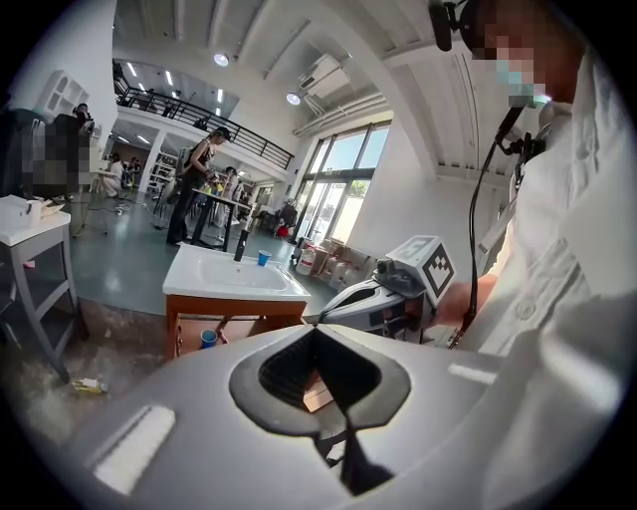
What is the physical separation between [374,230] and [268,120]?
6.029m

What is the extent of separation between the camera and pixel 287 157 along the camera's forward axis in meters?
5.743

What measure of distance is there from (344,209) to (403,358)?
156.14 inches

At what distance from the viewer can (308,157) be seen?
5.260 metres

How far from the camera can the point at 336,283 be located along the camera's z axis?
2471 millimetres

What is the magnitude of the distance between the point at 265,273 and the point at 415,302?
2.530 ft

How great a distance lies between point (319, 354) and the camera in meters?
0.094

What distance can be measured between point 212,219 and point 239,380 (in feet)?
14.609

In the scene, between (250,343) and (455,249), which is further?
(455,249)

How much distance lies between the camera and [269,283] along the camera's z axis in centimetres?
81.8

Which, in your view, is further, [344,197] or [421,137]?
[344,197]

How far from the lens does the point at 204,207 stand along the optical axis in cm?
151.5

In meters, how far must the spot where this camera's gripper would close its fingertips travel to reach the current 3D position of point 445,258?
0.174

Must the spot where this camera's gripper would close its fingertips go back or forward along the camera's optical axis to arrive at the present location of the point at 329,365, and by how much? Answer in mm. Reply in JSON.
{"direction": "back", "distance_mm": 25}

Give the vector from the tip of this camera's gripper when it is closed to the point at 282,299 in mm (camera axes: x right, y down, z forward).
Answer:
(-152, 151, 521)

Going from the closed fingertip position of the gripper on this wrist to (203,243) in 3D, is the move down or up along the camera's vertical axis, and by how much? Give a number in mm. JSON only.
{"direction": "up", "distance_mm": 182}

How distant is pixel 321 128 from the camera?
4.710m

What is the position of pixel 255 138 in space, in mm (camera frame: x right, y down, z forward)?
(-2311, -4385, 4761)

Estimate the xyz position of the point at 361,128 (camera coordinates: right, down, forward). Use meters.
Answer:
(1.450, -3.860, 3.804)

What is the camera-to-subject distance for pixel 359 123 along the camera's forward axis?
3704mm

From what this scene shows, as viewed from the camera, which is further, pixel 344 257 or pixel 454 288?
pixel 344 257

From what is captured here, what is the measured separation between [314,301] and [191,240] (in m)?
1.684

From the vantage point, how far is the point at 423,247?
0.171 m

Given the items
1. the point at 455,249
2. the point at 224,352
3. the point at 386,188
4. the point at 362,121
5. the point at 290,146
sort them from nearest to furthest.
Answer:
1. the point at 224,352
2. the point at 455,249
3. the point at 386,188
4. the point at 362,121
5. the point at 290,146

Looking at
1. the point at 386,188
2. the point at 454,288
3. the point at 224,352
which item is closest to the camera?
the point at 224,352

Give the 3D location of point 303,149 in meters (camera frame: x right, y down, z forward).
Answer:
(-0.498, -4.193, 5.433)

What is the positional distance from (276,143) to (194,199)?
533.8 cm
